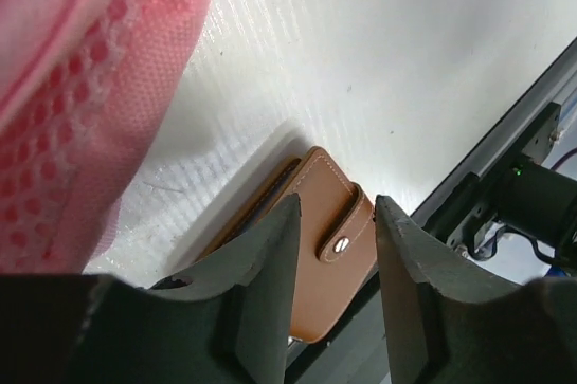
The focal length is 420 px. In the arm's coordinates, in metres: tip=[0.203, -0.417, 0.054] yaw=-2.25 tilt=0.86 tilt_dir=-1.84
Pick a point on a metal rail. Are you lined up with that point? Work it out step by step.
Metal rail: at (573, 68)
Spot straight below the gripper: (266, 166)
Error right in the picture ≈ 0.379 m
Error up in the picture ≈ -0.057 m, ignoring height (the point only appears above the landing spot because of the viewpoint)
Picture right, in the arm's axes = (cos(yaw), sin(yaw)) = (cos(-2.25), sin(-2.25)) = (-0.628, -0.778)
Picture up, in the arm's axes = (-sin(yaw), cos(yaw)) = (0.778, -0.628)
Move = error right × picture right + error up × picture up = 0.379 × (-0.628, -0.778) + (-0.057) × (0.778, -0.628) = (-0.282, -0.259) m
New position = tip + move = (0.203, -0.417) + (-0.282, -0.259) = (-0.079, -0.676) m
Length of the move = √((-0.282)² + (-0.259)²) = 0.383 m
Lined up (within 0.02 m)? 0.383 ≥ 0.02, so no
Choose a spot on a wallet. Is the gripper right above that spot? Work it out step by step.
Wallet: at (336, 288)
Spot straight below the gripper: (266, 166)
Error right in the picture ≈ 0.024 m
Error up in the picture ≈ -0.084 m
Picture right, in the arm's axes = (cos(yaw), sin(yaw)) = (cos(-2.25), sin(-2.25)) = (-0.628, -0.778)
Picture up, in the arm's axes = (-sin(yaw), cos(yaw)) = (0.778, -0.628)
Move = error right × picture right + error up × picture up = 0.024 × (-0.628, -0.778) + (-0.084) × (0.778, -0.628) = (-0.080, 0.034) m
New position = tip + move = (0.203, -0.417) + (-0.080, 0.034) = (0.123, -0.383) m
Length of the move = √((-0.080)² + 0.034²) = 0.087 m
Lined up (within 0.02 m)? 0.087 ≥ 0.02, so no
